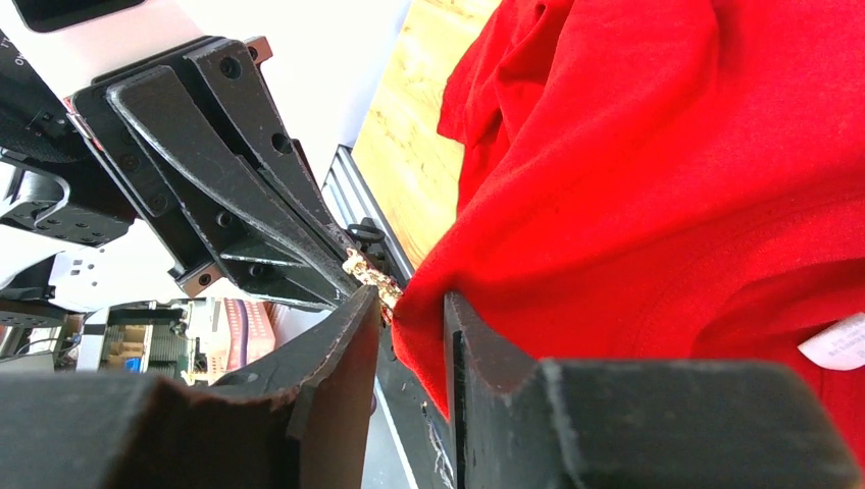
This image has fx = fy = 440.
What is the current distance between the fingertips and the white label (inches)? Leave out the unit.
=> 6.9
